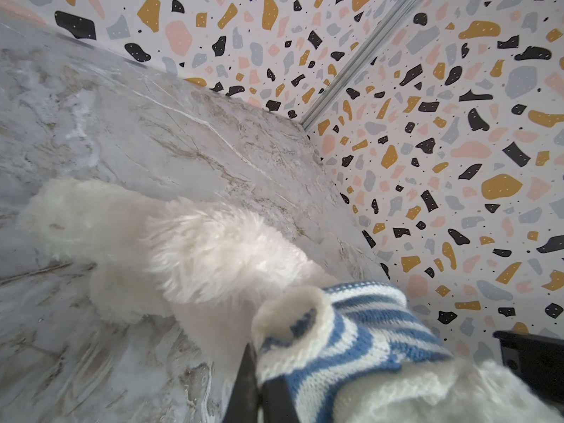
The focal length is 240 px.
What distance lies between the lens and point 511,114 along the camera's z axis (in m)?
0.61

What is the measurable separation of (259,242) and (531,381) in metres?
0.20

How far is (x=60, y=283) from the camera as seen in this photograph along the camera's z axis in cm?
21.0

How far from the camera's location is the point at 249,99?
0.70 meters

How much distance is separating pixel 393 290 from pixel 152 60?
607 mm

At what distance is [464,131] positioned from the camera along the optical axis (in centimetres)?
65.6

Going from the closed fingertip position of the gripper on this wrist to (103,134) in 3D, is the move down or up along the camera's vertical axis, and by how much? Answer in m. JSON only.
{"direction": "up", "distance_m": 0.159}

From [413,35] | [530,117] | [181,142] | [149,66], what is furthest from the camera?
[413,35]

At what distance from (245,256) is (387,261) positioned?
28.22 inches

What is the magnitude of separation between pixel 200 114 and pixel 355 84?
0.54 m

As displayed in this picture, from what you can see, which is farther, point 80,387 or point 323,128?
point 323,128

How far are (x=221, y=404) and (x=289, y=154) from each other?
21.70 inches

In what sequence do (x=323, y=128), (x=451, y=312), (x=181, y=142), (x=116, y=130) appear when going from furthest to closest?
(x=323, y=128) > (x=451, y=312) > (x=181, y=142) > (x=116, y=130)

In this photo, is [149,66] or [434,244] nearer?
[149,66]

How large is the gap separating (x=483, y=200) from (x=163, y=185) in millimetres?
726

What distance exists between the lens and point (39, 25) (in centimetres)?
35.5

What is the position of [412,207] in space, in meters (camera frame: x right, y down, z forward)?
(0.365, -0.009, 0.717)

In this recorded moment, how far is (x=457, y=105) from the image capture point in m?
0.66

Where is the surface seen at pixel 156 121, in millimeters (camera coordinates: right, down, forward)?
(-223, -148, 405)

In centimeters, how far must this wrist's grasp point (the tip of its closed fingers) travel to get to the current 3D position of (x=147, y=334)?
21.0

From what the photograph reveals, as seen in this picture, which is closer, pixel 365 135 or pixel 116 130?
pixel 116 130

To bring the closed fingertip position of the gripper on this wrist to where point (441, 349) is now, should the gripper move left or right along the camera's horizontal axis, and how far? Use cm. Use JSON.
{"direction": "right", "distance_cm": 7.8}

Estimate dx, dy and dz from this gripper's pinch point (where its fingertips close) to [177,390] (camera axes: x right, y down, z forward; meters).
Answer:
(-0.098, 0.119, 0.139)

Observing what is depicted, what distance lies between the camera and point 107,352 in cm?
20.8

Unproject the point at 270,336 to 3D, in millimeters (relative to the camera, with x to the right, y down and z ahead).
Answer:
(-5, 44, 89)

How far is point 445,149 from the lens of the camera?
67.6cm

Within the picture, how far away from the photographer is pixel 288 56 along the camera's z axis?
659 mm
